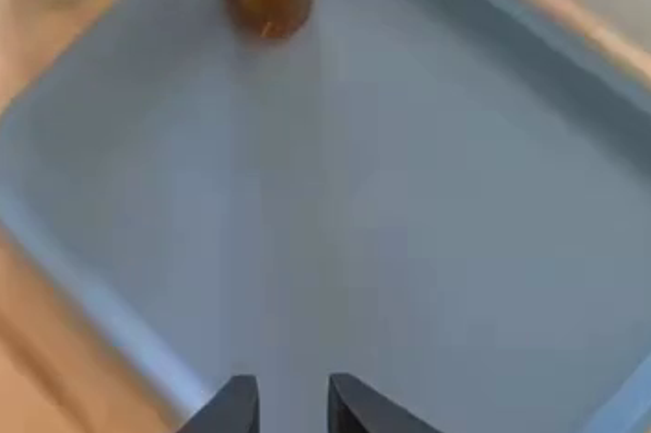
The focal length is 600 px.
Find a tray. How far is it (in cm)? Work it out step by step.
Pixel: (397, 201)
Endpoints: (186, 409), (568, 33)
Span in pixels = √((568 - 186)² + (409 - 33)²) = 536 px
Real span ≈ 35.0 cm
Depth = focal length · real span / span in pixels = 600 · 35.0 / 536 = 39.2 cm
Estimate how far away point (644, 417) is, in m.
0.346
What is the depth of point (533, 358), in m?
0.379
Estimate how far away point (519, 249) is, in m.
0.391
